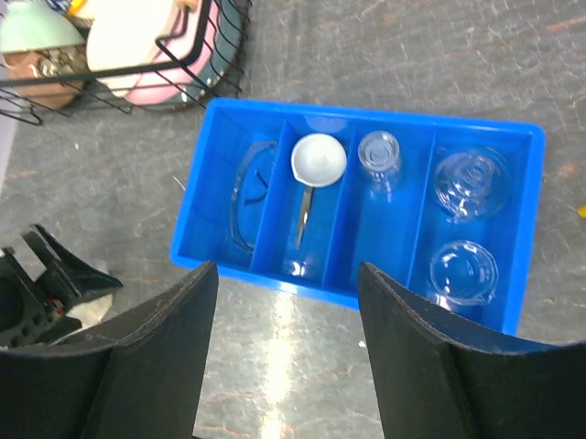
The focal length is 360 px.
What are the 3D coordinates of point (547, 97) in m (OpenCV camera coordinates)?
(0.286, -0.138, 0.396)

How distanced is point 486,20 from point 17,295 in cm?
60.7

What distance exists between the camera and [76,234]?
55.1 cm

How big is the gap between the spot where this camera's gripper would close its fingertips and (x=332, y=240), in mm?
237

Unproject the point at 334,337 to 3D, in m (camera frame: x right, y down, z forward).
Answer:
(0.051, 0.136, 0.417)

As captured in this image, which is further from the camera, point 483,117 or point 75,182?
point 75,182

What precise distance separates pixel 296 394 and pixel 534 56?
0.480 m

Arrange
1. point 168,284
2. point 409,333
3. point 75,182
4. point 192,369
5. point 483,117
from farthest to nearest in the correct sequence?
point 75,182 > point 168,284 > point 483,117 > point 192,369 > point 409,333

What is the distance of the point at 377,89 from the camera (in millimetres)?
453

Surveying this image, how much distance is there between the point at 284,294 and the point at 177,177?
231mm

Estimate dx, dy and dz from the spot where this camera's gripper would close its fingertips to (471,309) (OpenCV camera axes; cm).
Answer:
(18.1, 6.8, 20.4)

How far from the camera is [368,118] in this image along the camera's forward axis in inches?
14.15

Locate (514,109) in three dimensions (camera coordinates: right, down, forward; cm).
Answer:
(25.4, -12.7, 40.3)

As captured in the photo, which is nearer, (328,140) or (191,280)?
(191,280)

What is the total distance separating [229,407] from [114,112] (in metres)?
0.474

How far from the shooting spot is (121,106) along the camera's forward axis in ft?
1.853

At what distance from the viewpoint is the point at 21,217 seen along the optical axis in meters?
0.591

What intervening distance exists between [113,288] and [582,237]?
0.523 metres

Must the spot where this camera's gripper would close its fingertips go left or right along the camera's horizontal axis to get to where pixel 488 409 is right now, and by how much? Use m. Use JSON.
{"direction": "right", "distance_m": 0.033}

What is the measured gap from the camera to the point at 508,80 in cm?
41.0

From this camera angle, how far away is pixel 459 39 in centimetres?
43.4

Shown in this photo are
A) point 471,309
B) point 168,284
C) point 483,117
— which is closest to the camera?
point 471,309

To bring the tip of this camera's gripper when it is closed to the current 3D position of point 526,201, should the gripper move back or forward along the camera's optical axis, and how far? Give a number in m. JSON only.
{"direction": "forward", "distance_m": 0.160}

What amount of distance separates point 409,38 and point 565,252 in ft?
1.013

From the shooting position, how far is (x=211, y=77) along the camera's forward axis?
482mm

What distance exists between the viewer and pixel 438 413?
0.070m

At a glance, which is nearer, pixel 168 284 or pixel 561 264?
pixel 561 264
